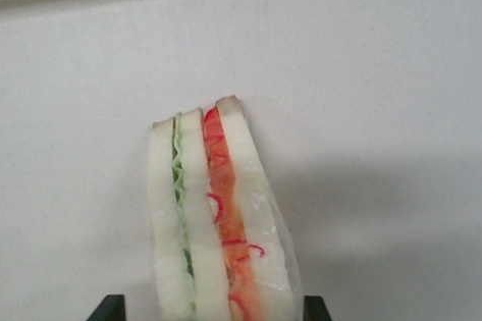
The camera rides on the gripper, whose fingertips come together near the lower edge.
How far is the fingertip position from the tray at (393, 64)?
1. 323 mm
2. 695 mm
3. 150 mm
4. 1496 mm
3
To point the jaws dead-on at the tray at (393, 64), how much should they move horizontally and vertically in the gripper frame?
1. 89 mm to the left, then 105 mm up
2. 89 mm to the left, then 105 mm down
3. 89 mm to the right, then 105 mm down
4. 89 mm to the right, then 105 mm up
4
